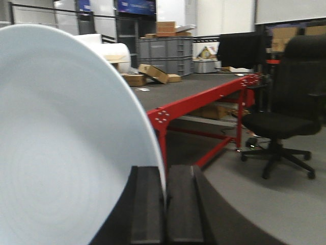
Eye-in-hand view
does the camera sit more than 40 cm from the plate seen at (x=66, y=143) No
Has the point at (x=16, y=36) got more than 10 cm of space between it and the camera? Yes
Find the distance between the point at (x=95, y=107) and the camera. 15.5 cm
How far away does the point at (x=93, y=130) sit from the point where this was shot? 15.9 cm
